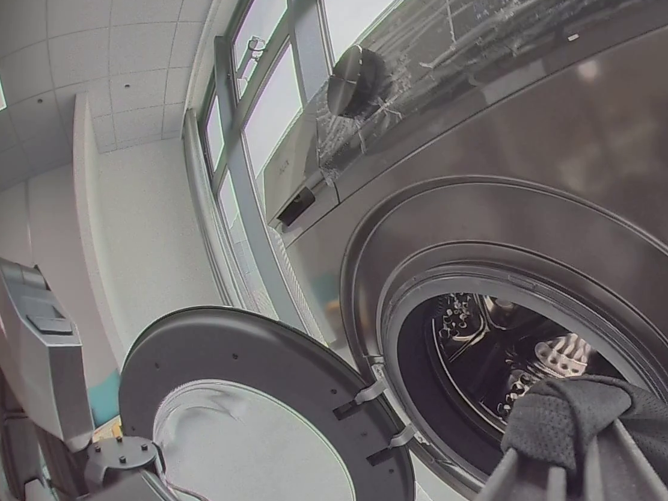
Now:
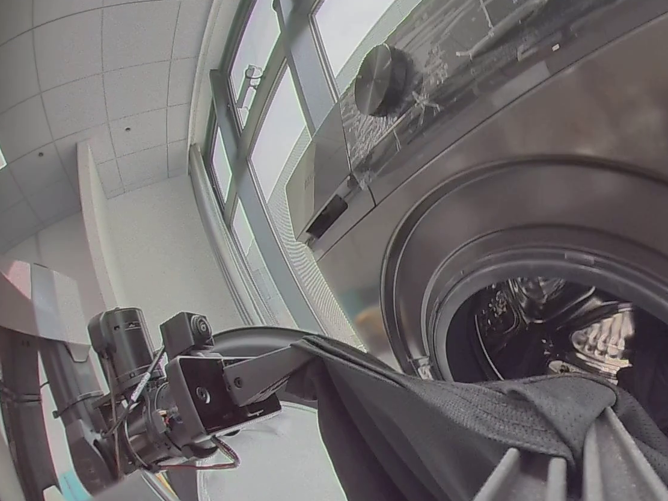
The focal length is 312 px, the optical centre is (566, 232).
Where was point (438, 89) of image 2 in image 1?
[401, 98]
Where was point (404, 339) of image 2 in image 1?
[361, 336]
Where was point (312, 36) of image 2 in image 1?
[318, 16]
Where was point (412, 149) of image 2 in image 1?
[374, 153]
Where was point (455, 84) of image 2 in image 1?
[416, 95]
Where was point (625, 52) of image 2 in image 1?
[579, 79]
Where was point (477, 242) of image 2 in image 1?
[429, 252]
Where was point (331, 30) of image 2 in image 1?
[337, 12]
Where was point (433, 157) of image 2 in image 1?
[392, 164]
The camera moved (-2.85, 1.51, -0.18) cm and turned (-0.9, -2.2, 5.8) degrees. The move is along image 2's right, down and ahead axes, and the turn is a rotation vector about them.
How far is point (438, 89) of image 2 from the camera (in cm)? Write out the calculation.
Same point in image 1: (401, 98)
Lens distortion: too large to triangulate
Depth ≈ 19.7 cm
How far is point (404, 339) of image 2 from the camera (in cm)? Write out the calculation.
Same point in image 1: (361, 336)
Lens distortion: too large to triangulate
Depth ≈ 34.5 cm
